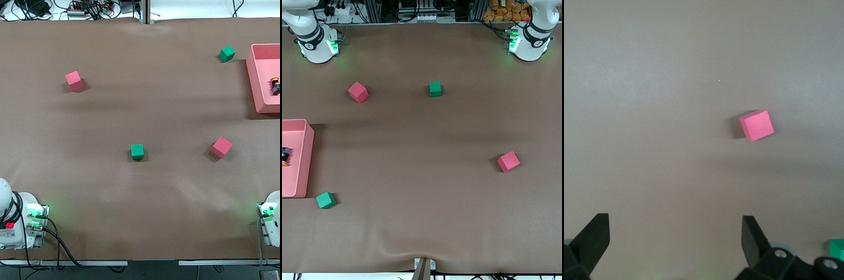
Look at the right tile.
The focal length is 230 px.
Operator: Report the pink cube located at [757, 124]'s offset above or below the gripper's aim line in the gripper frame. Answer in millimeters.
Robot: up: 72 millimeters
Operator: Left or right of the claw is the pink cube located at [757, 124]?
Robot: right
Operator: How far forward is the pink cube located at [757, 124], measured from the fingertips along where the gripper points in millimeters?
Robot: about 399 millimeters
